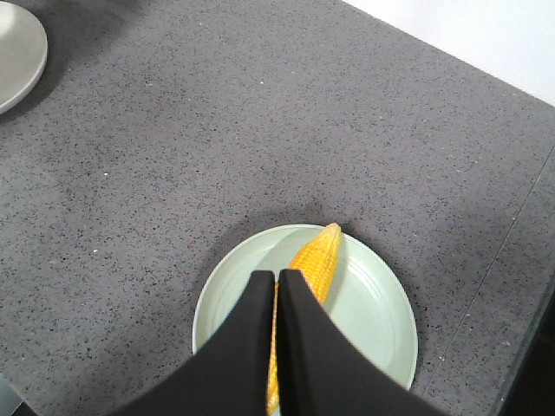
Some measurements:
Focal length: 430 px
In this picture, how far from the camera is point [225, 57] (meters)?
About 0.551 m.
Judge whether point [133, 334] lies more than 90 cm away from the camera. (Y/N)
N.
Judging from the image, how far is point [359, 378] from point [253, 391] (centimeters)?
About 1.7 cm.
